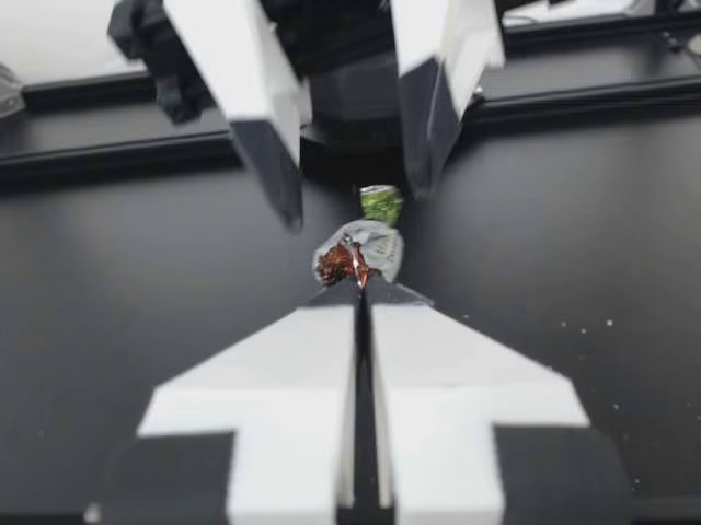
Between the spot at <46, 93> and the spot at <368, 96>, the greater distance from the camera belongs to the spot at <46, 93>.
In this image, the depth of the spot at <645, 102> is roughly 61.5cm.
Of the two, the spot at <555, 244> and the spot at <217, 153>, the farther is the spot at <217, 153>.
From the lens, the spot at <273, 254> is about 51.0cm away.
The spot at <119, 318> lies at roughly 47.4cm from the camera.
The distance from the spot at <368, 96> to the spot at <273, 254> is 17.8cm.
